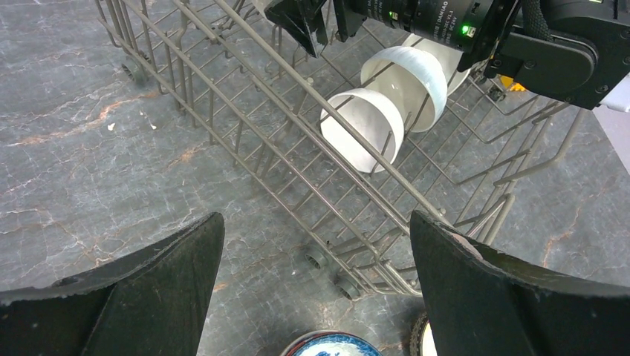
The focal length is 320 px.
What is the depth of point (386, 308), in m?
0.410
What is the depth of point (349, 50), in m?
0.550
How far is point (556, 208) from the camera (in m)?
0.559
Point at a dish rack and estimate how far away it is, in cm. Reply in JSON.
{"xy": [221, 59], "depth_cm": 47.2}
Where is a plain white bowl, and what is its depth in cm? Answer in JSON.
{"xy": [412, 79], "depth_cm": 40.3}
